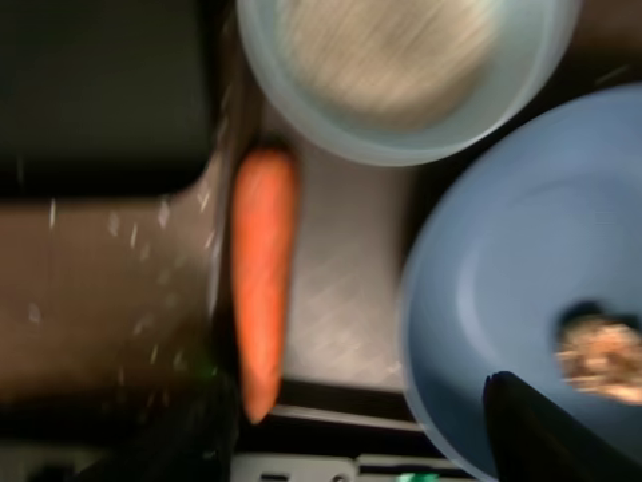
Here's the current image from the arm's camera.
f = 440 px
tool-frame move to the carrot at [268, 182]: left by 4.3 cm; up by 0.8 cm; forward by 12.1 cm
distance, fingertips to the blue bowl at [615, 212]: 20.2 cm
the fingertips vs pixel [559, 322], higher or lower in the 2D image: lower
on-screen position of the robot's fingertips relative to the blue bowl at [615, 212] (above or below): below
